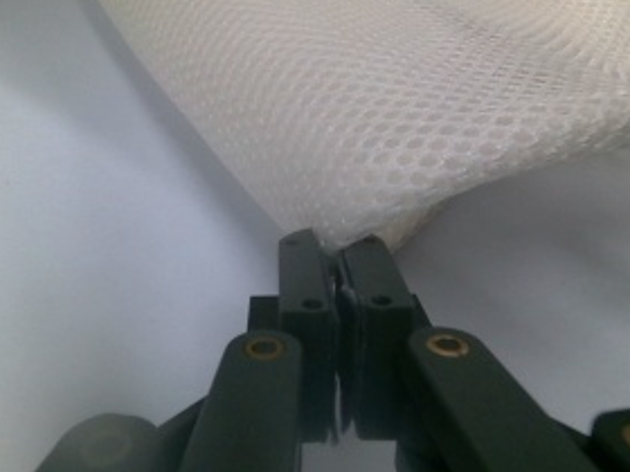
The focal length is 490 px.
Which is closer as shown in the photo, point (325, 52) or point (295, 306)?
point (295, 306)

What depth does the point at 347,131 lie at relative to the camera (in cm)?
11.3

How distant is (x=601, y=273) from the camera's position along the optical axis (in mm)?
148

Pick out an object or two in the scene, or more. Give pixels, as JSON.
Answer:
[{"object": "mesh", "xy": [439, 82]}]

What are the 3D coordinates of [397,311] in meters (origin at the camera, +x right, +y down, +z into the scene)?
(0.013, 0.012, 0.076)

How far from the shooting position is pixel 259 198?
137 millimetres

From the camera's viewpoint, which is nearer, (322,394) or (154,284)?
(322,394)

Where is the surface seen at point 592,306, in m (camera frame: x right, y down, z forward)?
(0.078, 0.020, 0.142)

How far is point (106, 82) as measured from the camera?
7.03 inches

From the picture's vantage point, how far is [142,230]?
0.478 ft

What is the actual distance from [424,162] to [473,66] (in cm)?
5.7

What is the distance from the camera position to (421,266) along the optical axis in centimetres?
14.3

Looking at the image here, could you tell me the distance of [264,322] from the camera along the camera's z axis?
83 mm

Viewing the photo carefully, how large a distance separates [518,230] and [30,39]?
19.4cm

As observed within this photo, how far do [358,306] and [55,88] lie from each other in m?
0.155

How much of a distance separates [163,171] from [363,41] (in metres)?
0.076

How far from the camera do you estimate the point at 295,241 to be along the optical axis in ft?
0.335

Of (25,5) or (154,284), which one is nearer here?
(154,284)
